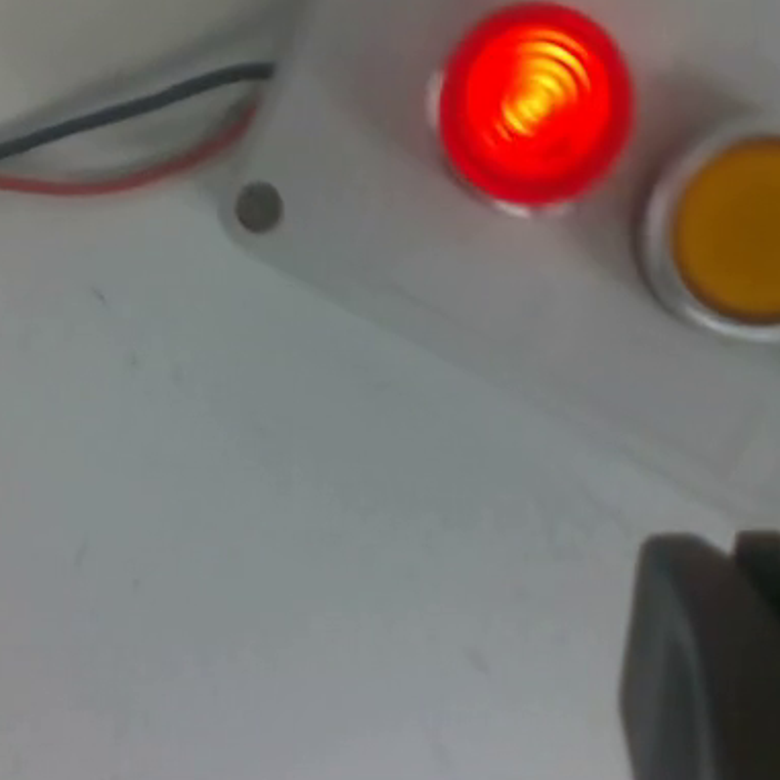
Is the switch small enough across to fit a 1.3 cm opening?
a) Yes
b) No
b
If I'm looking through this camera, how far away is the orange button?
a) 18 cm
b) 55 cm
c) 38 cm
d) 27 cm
a
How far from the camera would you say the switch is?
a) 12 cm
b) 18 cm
b
